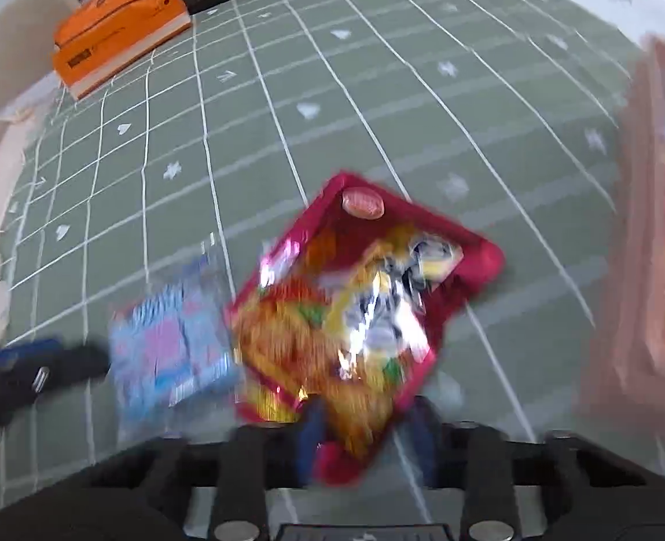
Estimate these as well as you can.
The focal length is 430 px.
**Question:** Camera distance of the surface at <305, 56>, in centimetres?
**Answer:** 30.8 cm

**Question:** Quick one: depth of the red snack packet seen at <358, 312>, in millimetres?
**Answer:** 173 mm

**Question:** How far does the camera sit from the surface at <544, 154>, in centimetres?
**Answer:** 21.2 cm

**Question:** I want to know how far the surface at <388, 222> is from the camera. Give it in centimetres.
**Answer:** 19.5 cm

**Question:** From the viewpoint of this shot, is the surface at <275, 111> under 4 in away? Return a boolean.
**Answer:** false

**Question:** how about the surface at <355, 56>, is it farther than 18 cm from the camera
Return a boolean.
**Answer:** true

